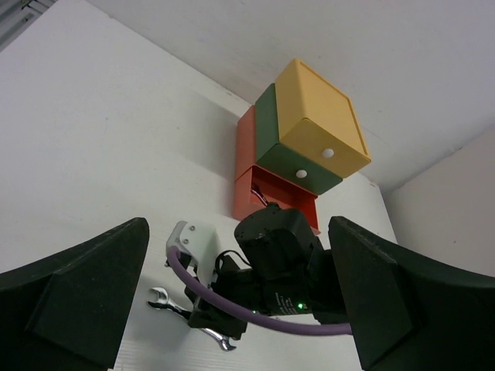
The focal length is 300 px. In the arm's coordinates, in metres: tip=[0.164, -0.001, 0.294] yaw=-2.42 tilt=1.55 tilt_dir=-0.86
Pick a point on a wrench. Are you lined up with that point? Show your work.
Wrench: at (161, 297)
Going straight down, the gripper lands at: (91, 338)
Offset right in the image ~ 0.077 m
Offset up in the image ~ 0.064 m
Image right, in the arm's axes = (cos(yaw), sin(yaw)) = (cos(-2.42), sin(-2.42)) = (-0.751, -0.661)
Image up, in the arm's axes = (-sin(yaw), cos(yaw)) = (0.661, -0.751)
Move = offset right * image right + offset up * image up = 0.077 * (-0.751, -0.661) + 0.064 * (0.661, -0.751) = (-0.016, -0.099) m
Target = tip + move = (0.164, -0.001) + (-0.016, -0.099) = (0.148, -0.100) m
Length of the move = sqrt((-0.016)**2 + (-0.099)**2) = 0.100 m
Lined up (within 0.02 m)? 0.100 >= 0.02, so no
